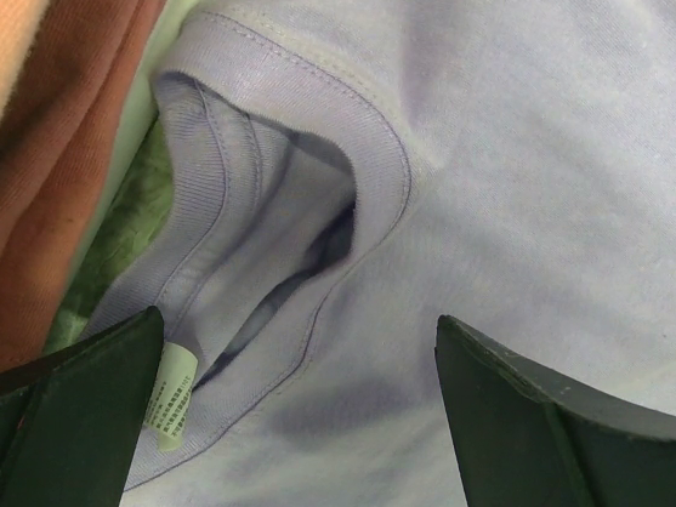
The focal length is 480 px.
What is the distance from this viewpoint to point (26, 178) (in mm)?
97

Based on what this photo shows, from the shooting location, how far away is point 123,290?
141mm

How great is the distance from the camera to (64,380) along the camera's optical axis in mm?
90

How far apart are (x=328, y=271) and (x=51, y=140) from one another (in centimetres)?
9.1

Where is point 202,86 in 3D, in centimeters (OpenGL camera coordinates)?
(-3.9, 4.7, -13.4)

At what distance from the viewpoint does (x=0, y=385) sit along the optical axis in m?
0.084

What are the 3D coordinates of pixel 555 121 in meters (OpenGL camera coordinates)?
(0.075, 0.045, -0.168)

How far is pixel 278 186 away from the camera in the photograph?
0.151 metres

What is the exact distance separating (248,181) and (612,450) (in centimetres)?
11.3

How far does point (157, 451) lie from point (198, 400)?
2.3 cm

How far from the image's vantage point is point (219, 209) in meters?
0.143

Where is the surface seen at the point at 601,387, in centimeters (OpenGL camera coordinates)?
(10.8, -5.5, -19.6)

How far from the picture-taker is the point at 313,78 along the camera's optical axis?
14.0 cm

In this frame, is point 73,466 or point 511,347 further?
point 511,347

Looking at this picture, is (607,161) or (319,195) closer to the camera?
(319,195)

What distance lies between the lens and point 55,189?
105mm

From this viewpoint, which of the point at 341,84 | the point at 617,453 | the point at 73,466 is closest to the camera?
the point at 617,453

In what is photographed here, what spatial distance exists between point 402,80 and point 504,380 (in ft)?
0.333

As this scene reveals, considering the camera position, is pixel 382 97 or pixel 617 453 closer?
pixel 617 453

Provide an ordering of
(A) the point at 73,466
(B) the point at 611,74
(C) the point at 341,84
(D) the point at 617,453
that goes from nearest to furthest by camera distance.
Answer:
(D) the point at 617,453
(A) the point at 73,466
(C) the point at 341,84
(B) the point at 611,74

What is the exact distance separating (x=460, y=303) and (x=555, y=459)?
0.103m

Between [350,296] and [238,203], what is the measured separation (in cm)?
5.2

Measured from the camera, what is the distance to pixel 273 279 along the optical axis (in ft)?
0.515
